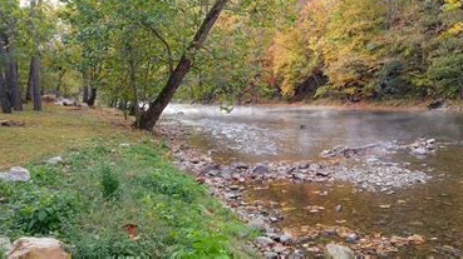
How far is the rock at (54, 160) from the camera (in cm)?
891.4
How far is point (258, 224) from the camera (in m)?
7.938
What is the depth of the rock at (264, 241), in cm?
716.0
